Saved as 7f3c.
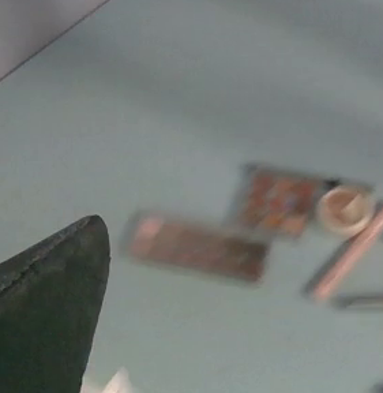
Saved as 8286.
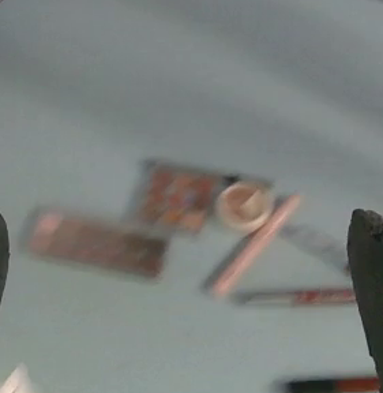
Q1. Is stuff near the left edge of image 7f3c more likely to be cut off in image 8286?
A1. Yes

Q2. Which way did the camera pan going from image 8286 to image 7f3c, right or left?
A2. Left

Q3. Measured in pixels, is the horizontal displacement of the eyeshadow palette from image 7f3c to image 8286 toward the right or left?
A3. Left

